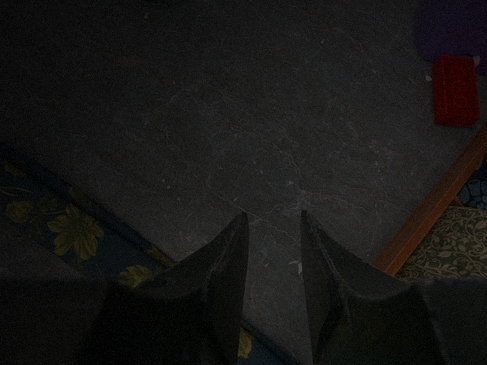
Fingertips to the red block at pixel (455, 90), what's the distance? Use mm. Approximately 238 millimeters
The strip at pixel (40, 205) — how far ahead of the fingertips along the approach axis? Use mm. Approximately 57 millimeters
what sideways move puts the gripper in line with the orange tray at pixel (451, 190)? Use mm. 125 millimeters to the right
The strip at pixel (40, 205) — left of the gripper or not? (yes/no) Yes
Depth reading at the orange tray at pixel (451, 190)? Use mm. Approximately 232 millimeters
